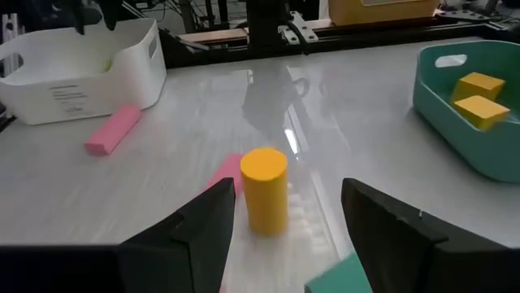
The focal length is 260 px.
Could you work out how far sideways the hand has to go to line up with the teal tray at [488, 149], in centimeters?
16.6 cm to the right
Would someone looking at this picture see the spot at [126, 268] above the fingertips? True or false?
false
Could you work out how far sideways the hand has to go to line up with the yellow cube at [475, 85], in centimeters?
20.9 cm to the right
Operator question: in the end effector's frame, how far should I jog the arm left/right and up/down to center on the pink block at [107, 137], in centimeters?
17.8 cm to the left and 3.4 cm down
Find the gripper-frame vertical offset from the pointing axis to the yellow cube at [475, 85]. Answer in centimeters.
2.2 cm up
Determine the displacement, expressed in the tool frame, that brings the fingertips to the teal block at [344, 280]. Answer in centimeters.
3.7 cm to the right, 6.9 cm down and 1.8 cm forward
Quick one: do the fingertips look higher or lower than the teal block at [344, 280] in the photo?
higher
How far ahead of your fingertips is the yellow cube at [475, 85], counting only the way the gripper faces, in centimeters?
around 17.7 cm
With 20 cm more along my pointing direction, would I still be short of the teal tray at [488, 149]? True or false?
false
